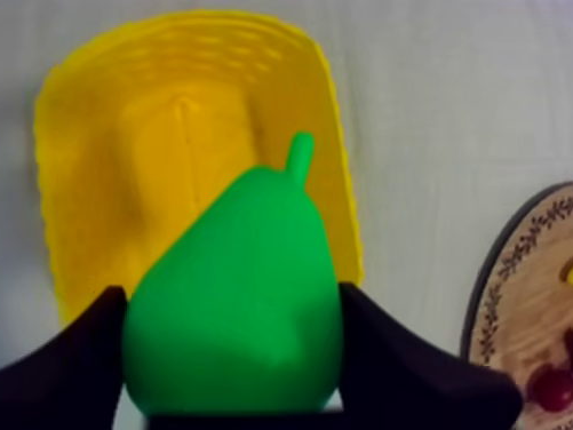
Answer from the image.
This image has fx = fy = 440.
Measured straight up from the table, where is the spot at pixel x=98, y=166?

3.2 centimetres.

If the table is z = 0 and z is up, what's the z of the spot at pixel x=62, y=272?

11.3 centimetres.

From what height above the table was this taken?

37.5 centimetres.

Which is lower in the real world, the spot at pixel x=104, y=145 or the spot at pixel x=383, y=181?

The spot at pixel x=383, y=181.

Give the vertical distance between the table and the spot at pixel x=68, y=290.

11.3 centimetres.

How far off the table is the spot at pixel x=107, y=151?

2.2 centimetres.

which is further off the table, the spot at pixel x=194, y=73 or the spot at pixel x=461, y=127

The spot at pixel x=194, y=73.

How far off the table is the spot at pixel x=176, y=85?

1.8 centimetres.

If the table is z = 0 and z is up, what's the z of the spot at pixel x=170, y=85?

1.9 centimetres.

